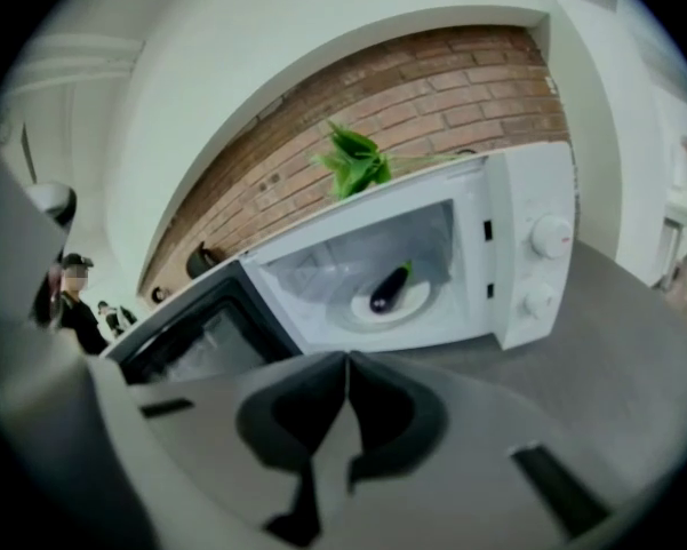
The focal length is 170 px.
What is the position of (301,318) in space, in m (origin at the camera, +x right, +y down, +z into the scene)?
(-0.081, 0.083, 0.319)

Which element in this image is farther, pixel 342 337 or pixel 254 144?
pixel 254 144

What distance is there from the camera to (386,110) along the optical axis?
1.192 ft

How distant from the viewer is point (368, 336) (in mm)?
274

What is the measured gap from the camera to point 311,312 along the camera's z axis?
357 millimetres

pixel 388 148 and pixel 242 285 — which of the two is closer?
pixel 242 285

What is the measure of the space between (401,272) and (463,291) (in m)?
0.136

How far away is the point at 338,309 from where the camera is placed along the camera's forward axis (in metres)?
0.371

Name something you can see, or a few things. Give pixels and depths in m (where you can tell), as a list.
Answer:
- green plant (353, 164): 0.196 m
- microwave door (194, 334): 0.178 m
- dark purple eggplant (388, 287): 0.289 m
- white microwave (527, 207)
- white turntable plate (417, 304): 0.276 m

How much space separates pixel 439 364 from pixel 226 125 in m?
0.823

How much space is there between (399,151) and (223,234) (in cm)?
85.9

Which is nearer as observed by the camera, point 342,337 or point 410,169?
point 342,337

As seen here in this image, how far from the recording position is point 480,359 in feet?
0.630

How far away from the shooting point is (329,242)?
0.483 meters

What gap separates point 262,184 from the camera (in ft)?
1.892

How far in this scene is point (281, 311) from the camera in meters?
0.287

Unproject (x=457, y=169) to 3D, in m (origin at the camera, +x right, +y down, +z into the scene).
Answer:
(0.105, -0.096, 0.124)

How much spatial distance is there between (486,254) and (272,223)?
0.687 metres
